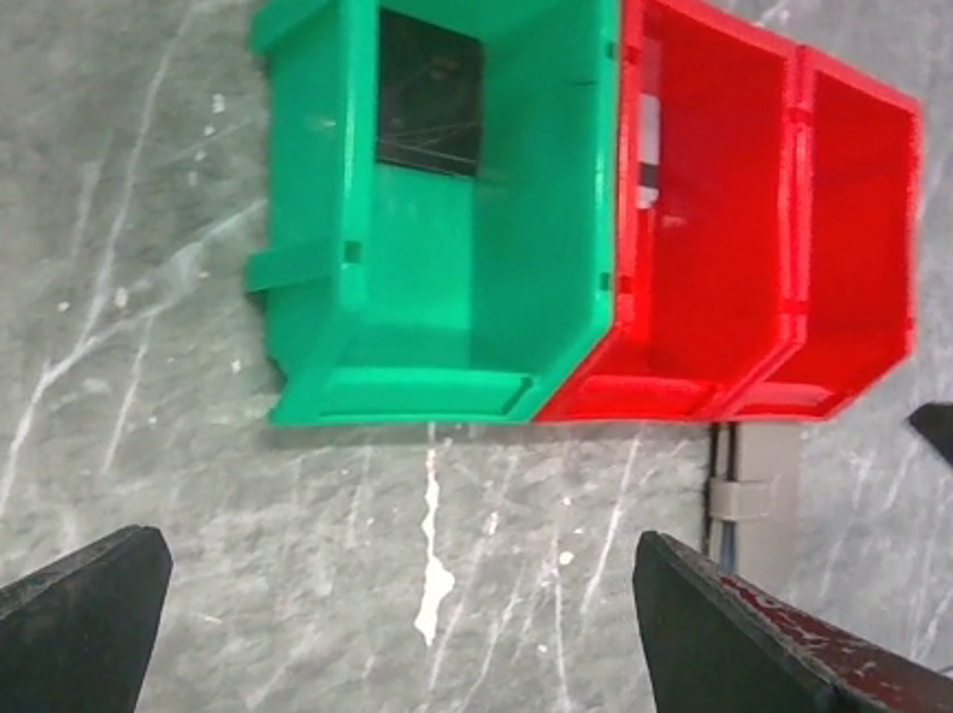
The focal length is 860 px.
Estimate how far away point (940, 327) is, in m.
0.66
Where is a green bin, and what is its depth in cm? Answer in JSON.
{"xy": [440, 290], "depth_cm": 38.3}
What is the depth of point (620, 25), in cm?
33.1
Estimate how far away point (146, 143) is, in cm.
30.6
